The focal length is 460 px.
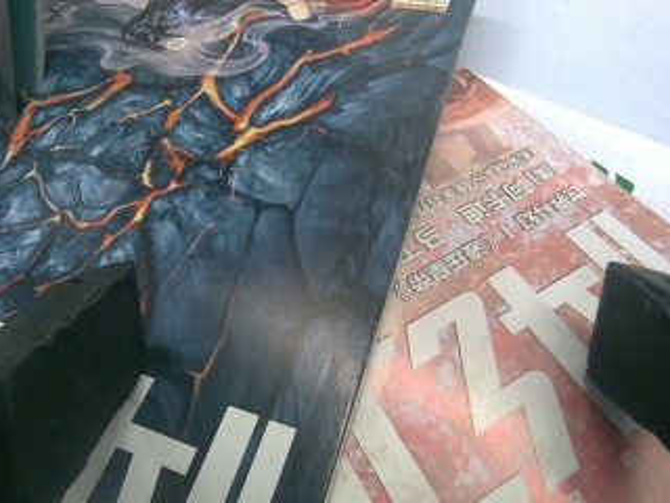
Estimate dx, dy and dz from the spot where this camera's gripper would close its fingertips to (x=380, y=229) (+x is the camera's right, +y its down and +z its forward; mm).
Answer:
(4, -12, -3)

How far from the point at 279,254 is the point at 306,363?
27 millimetres

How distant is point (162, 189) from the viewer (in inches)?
4.74

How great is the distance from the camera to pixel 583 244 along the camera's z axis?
0.112 meters

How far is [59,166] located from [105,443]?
82 mm

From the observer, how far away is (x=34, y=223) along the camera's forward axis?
0.383ft

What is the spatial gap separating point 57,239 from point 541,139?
0.135m

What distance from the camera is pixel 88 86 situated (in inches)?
5.79

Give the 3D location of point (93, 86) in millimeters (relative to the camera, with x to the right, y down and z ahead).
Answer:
(-79, -54, 147)

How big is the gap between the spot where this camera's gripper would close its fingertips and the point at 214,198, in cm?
4.3

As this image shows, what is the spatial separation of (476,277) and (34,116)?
140 millimetres

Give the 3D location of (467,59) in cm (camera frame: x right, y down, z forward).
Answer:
(5.6, -8.1, 19.2)

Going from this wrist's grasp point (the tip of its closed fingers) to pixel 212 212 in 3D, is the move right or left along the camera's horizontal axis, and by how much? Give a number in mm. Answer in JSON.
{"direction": "left", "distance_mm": 38}

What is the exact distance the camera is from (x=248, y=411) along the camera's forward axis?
3.46 inches

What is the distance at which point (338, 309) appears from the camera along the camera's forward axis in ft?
0.324

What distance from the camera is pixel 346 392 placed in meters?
0.089

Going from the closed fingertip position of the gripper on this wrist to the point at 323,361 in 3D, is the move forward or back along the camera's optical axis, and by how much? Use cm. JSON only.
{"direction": "back", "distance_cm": 2.0}

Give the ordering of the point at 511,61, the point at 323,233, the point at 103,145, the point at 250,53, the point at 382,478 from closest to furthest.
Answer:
the point at 382,478 → the point at 323,233 → the point at 103,145 → the point at 250,53 → the point at 511,61

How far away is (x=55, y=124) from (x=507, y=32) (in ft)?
0.602

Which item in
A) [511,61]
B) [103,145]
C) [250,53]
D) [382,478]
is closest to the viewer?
[382,478]

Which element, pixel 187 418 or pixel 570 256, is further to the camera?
pixel 570 256

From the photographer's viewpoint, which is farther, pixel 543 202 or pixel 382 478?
pixel 543 202

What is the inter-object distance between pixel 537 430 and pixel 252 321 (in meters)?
0.062

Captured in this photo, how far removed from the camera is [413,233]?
11.7 centimetres

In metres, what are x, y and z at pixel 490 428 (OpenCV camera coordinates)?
(0.031, 0.035, 0.091)

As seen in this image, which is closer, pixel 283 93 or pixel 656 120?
pixel 283 93

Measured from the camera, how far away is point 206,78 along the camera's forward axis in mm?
145
